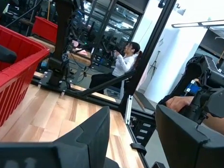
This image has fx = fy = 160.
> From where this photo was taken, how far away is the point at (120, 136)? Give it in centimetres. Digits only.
61.0
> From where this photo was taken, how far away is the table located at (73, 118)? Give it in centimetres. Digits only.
59.1
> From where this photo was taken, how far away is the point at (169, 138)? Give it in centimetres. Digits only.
8.1
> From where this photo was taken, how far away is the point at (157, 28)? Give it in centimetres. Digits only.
73.4
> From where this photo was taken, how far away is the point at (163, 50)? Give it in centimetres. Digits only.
486.3
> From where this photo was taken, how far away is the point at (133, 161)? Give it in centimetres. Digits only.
49.6
